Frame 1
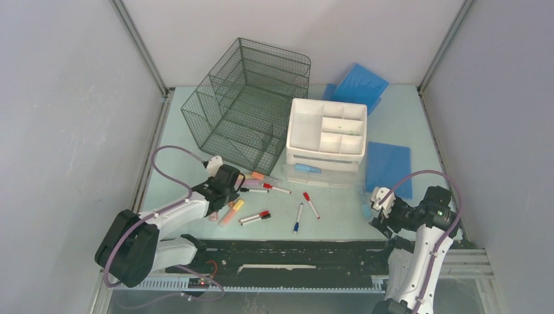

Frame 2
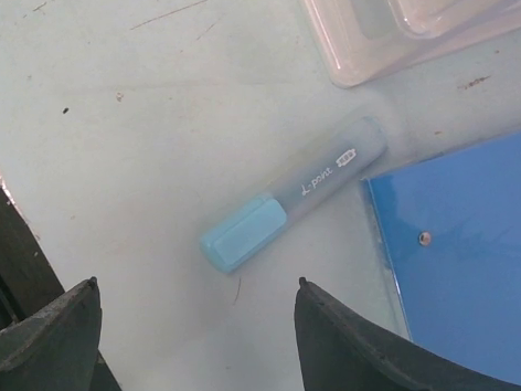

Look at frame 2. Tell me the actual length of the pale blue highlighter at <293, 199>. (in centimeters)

12.0

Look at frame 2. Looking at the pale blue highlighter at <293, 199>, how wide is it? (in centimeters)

2.3

